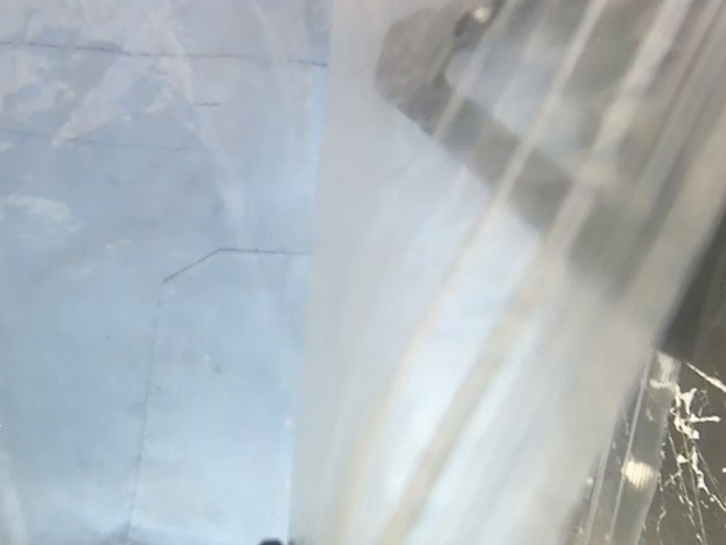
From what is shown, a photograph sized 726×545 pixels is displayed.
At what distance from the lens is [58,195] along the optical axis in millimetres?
232

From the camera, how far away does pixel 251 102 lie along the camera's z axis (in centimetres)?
23.6

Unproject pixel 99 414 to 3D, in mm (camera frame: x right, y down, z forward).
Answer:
(-102, 50, 230)

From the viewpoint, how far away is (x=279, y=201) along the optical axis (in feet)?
0.76

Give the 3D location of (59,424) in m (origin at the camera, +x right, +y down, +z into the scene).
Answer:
(-0.118, 0.055, 0.231)

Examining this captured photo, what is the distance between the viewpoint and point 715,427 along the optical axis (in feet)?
0.92

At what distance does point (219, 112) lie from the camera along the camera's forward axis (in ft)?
0.77

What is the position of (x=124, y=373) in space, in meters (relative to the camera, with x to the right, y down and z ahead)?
(-0.092, 0.036, 0.230)

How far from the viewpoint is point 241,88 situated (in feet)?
0.78

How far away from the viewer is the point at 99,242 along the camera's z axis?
0.759 feet

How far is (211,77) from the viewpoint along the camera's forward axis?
236 mm

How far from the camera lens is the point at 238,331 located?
0.23 meters

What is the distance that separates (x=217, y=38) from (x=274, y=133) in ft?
0.14
